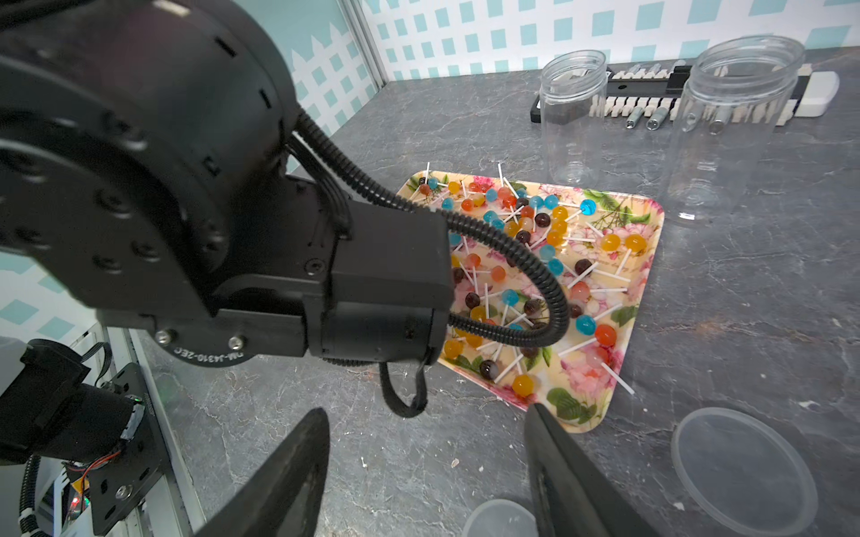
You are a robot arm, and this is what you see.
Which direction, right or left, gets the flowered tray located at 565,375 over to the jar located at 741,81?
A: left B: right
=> B
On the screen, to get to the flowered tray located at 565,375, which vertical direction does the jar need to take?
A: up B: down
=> B
